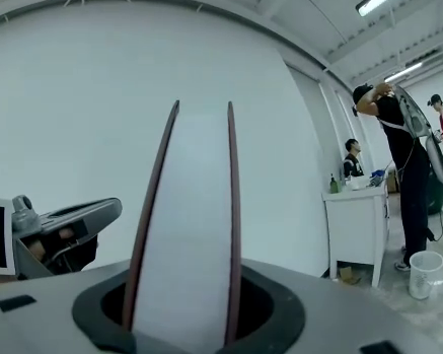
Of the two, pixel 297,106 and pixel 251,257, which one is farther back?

Pixel 297,106

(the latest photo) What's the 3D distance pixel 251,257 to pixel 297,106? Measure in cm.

138.1 centimeters

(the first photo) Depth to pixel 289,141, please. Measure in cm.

118.9 centimeters

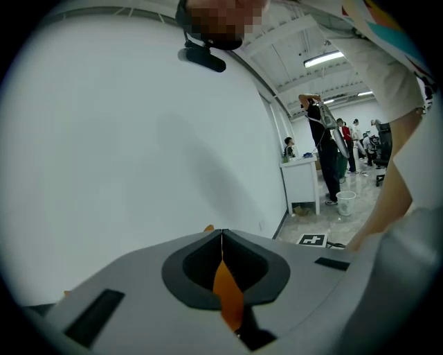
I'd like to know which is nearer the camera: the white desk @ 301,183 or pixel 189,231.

Pixel 189,231

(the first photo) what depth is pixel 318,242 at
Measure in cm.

122.8 centimeters

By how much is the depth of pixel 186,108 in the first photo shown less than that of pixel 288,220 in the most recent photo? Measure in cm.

62.8 centimeters

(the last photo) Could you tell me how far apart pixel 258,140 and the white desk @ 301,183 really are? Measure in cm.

95.3 centimeters

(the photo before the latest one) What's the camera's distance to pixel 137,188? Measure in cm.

56.4 centimeters

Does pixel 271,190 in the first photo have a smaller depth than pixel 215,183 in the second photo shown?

No

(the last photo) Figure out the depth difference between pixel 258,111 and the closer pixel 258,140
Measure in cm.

20.1 centimeters

